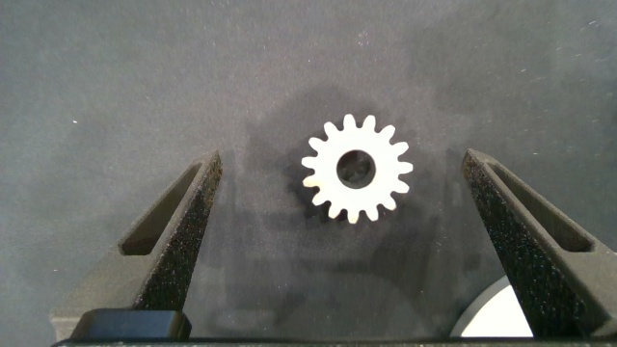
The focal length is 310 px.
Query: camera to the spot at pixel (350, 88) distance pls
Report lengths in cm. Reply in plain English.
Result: The photo places the spot at pixel (350, 88) at a depth of 14.1 centimetres.
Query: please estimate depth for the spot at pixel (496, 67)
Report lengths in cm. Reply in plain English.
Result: In this image, the depth of the spot at pixel (496, 67) is roughly 13.6 centimetres.
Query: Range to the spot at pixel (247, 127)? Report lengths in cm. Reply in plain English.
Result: Measured from the camera, the spot at pixel (247, 127) is 14.6 centimetres away.
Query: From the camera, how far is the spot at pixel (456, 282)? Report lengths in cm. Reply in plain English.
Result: The z-distance from the camera to the spot at pixel (456, 282) is 14.6 centimetres.
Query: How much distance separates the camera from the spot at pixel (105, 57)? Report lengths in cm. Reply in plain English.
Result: From the viewpoint of this photo, the spot at pixel (105, 57) is 14.8 centimetres away.
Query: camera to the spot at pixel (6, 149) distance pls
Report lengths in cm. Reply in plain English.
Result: The distance between the lens and the spot at pixel (6, 149) is 15.6 centimetres.
